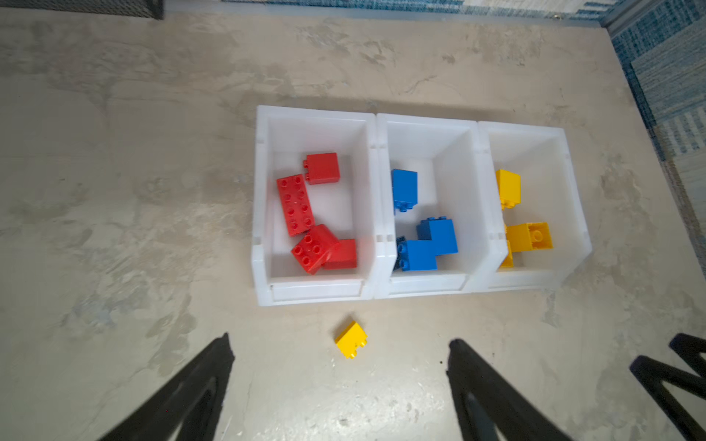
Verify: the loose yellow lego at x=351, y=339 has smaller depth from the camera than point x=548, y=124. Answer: yes
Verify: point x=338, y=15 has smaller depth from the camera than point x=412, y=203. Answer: no
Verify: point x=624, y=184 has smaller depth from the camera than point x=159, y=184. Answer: no
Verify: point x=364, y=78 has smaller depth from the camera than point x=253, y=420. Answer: no
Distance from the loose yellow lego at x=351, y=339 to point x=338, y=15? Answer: 0.435 m
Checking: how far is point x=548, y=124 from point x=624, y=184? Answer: 0.157 m
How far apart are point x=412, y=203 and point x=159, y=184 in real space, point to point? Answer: 0.294 m
